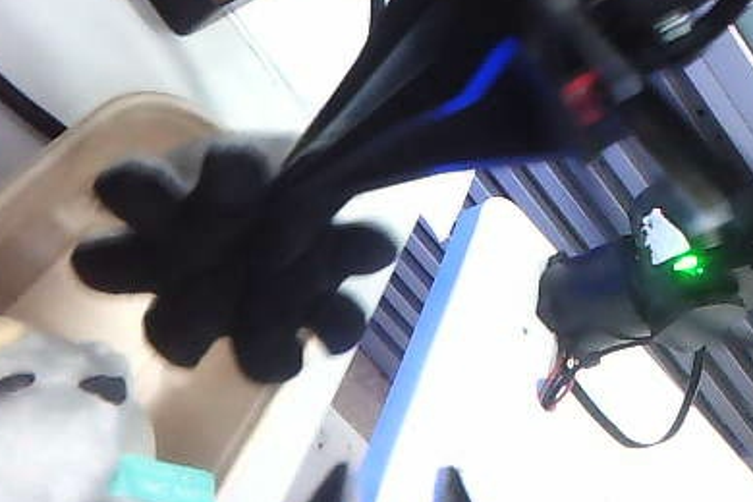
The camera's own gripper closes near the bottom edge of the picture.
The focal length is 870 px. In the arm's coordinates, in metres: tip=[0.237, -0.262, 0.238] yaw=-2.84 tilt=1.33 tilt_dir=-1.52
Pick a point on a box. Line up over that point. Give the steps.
Box: at (64, 226)
Where the gripper would land: below the image
Gap right in the image ≈ 0.019 m
Gap up in the image ≈ 0.144 m
Image right, in the arm's axes = (cos(yaw), sin(yaw)) = (cos(-2.84), sin(-2.84)) = (-0.955, -0.297)
Image up, in the arm's axes = (-sin(yaw), cos(yaw)) = (0.297, -0.955)
Move = gap right × image right + gap up × image up = 0.019 × (-0.955, -0.297) + 0.144 × (0.297, -0.955) = (0.025, -0.143) m
Target = tip + move = (0.237, -0.262) + (0.025, -0.143) = (0.262, -0.405) m
Distance to move = √(0.025² + (-0.143)²) = 0.145 m
Lined up before the move (within 0.02 m)? 0.145 ≥ 0.02, so no
